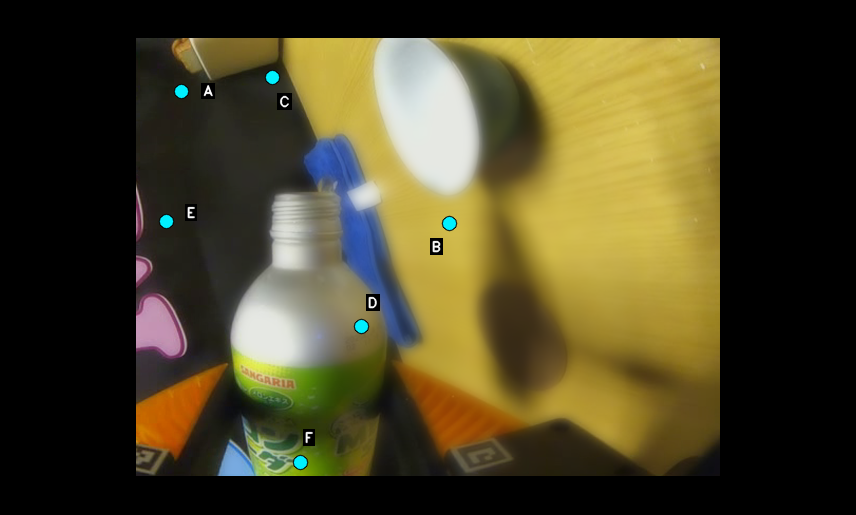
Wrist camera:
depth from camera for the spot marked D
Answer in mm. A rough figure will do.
112
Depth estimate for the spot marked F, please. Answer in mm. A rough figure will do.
107
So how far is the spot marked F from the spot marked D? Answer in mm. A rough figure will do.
72
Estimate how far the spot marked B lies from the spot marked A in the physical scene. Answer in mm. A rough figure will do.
560
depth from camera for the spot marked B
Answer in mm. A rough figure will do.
272
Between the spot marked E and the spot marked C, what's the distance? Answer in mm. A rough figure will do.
383
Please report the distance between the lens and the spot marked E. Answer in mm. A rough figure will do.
395
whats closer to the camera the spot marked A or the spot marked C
spot marked A
